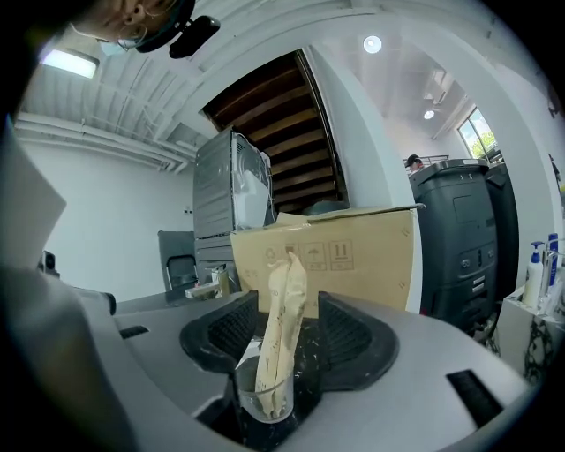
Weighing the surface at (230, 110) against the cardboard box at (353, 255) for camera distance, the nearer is the cardboard box at (353, 255).
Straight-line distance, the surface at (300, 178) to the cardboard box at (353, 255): 1.9 meters.
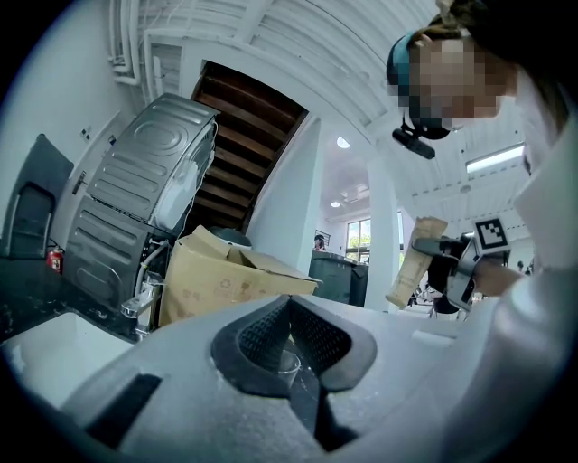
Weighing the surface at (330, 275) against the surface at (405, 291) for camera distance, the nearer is the surface at (405, 291).
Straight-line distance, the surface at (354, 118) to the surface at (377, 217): 1.1 meters.
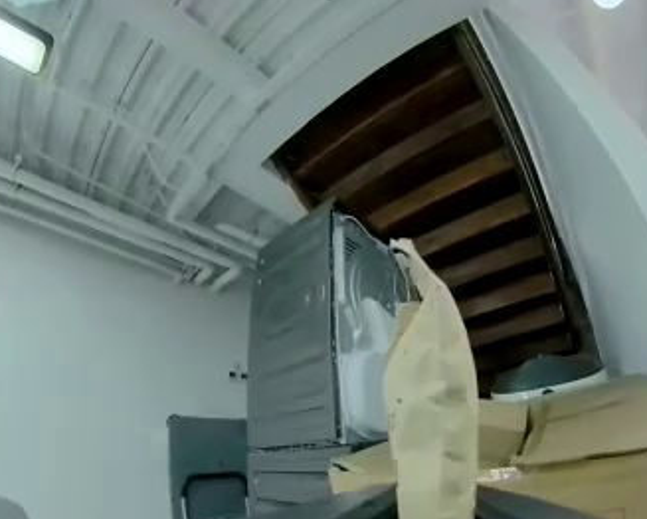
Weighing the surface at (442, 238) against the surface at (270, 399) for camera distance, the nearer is the surface at (270, 399).
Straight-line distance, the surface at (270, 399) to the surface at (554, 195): 1.9 meters.
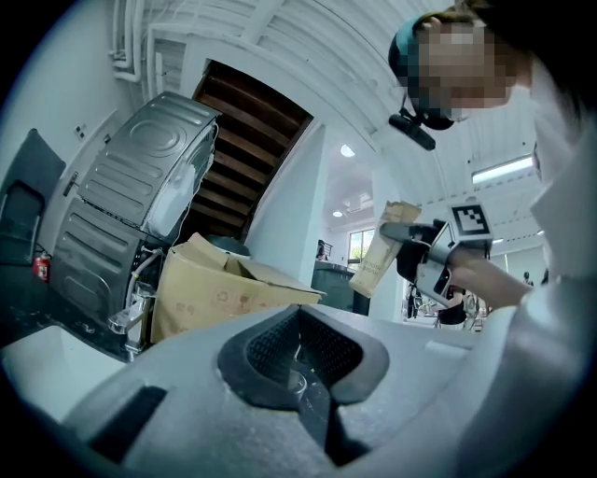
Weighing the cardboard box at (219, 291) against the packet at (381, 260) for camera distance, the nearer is the packet.
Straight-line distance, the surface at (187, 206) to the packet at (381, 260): 1.1 meters.
